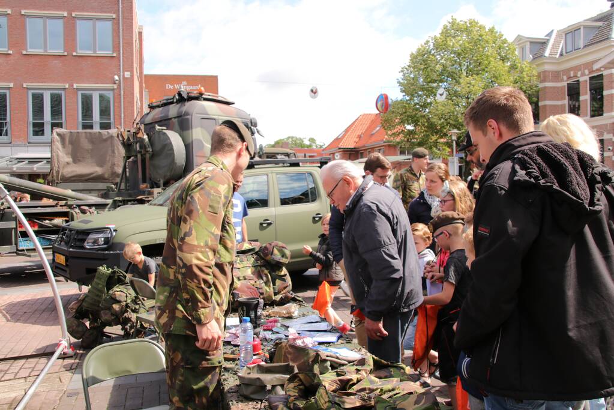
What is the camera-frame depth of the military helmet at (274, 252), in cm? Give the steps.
Edge pixels: (259, 253), (290, 253)
Real size across the line of sight ≈ 34.4 cm
Size in pixels = 290 - 259 = 31 px
Focal length ≈ 490 px
Depth = focal length × real size / size in pixels = 490 × 34.4 / 31 = 543.7 cm
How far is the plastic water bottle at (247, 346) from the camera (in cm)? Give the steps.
Edge pixels: (245, 316), (246, 366)
Real size across the line of sight ≈ 33.4 cm
Size in pixels = √((246 - 245)² + (366 - 316)²) = 50 px
Depth = focal length × real size / size in pixels = 490 × 33.4 / 50 = 327.3 cm
